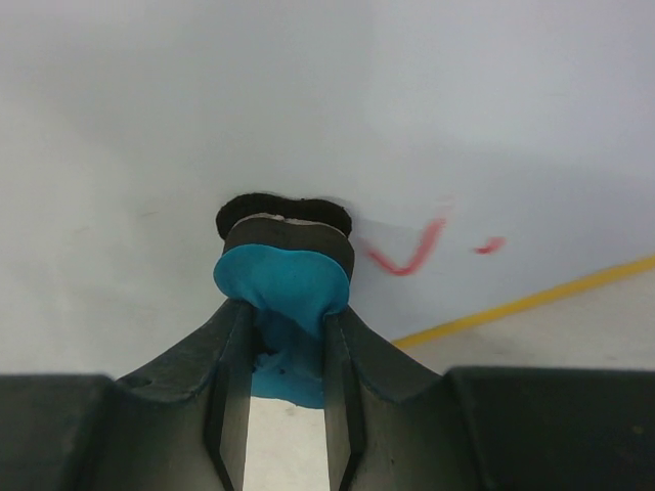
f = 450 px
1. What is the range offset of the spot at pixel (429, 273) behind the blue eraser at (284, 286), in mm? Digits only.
66
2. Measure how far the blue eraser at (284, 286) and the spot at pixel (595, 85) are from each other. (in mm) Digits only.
128
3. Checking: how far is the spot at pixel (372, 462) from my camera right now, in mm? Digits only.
57
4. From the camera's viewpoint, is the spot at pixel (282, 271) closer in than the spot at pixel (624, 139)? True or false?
True.
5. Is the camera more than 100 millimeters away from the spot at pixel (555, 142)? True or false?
True.
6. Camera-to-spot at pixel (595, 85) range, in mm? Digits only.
156
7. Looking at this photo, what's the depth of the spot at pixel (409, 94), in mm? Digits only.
175
